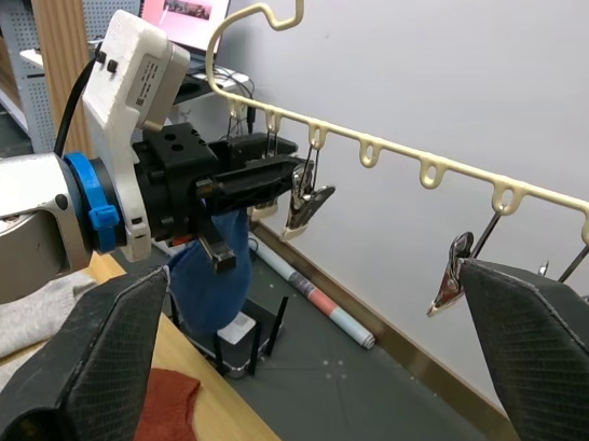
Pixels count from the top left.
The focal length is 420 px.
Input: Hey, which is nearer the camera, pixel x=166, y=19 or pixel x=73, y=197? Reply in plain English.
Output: It's pixel x=73, y=197.
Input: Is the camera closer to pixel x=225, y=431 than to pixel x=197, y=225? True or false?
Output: False.
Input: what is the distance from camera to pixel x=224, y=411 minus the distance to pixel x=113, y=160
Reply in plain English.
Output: By about 17.2 cm.
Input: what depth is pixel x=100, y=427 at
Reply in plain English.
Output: That's 6.4 cm.
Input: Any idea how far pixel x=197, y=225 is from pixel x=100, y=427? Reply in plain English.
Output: Approximately 16.5 cm.
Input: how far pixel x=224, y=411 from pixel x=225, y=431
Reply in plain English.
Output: Approximately 1.8 cm.
